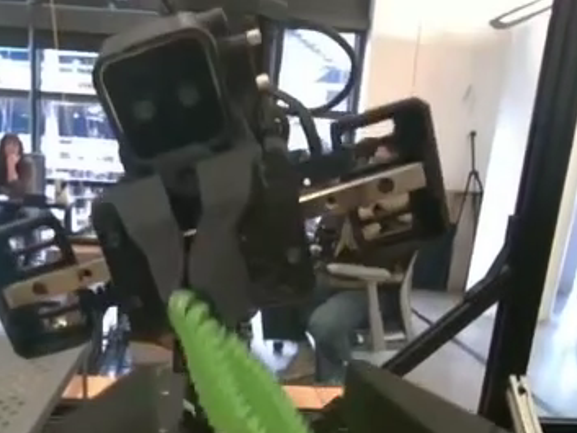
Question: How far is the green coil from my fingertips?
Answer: 1.6cm

